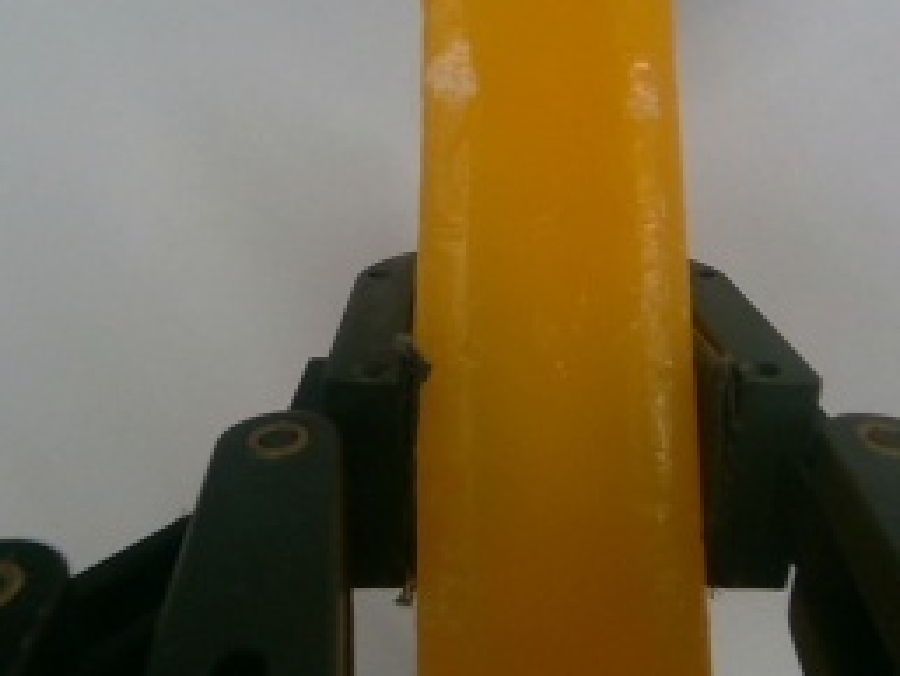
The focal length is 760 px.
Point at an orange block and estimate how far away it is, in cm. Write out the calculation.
Pixel: (558, 453)
Opposite edges: (417, 276), (684, 273)
Apparent span = √((684 − 417)² + (276 − 273)²) = 267 px
Real span ≈ 2.9 cm
Distance = focal length × real span ÷ apparent span = 760 × 2.9 ÷ 267 = 8.3 cm
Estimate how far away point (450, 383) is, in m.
0.080
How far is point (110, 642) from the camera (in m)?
0.062
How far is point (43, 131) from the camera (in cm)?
23.0
